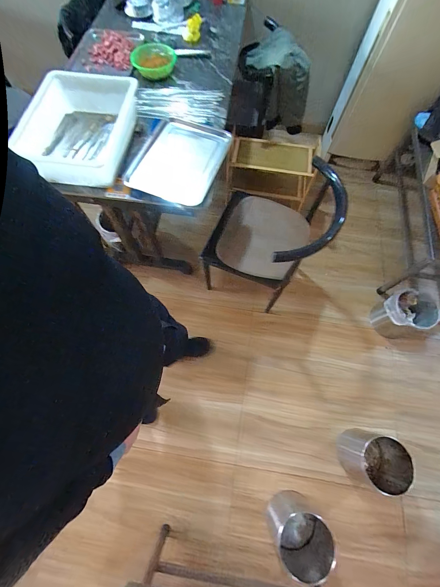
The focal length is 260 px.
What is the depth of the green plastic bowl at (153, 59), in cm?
111.0
